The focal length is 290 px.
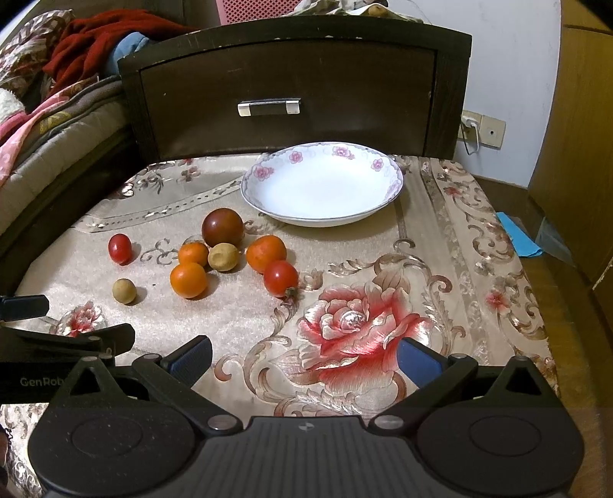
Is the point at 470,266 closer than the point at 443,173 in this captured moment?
Yes

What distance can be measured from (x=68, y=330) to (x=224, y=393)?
191 millimetres

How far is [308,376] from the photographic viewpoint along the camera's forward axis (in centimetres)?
18.4

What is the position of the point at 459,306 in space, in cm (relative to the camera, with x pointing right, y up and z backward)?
(12.3, -3.0, -20.7)

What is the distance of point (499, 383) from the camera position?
6.2 cm

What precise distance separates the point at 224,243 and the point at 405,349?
190 mm

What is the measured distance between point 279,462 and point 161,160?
0.54 metres

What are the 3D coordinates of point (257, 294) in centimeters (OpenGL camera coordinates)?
(-4.3, -2.1, -23.9)

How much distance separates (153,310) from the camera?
0.23 meters

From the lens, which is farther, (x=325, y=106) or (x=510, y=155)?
(x=510, y=155)

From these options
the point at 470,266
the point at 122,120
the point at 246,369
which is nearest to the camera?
the point at 246,369

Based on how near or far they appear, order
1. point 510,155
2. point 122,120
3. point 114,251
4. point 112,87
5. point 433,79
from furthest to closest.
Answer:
point 510,155 > point 122,120 > point 112,87 > point 433,79 > point 114,251

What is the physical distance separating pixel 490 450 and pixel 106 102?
0.60 metres

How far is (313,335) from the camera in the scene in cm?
20.6

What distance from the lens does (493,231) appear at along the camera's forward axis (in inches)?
10.51

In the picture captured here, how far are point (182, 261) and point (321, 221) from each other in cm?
13.3

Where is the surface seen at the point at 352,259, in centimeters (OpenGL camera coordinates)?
(4.0, 0.9, -25.7)

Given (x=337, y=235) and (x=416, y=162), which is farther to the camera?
(x=416, y=162)

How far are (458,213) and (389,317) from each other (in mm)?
173

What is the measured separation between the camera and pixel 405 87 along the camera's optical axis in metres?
0.31

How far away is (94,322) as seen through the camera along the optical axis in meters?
0.22

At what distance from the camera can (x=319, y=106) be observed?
0.35 metres

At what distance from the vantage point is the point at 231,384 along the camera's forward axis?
0.18m
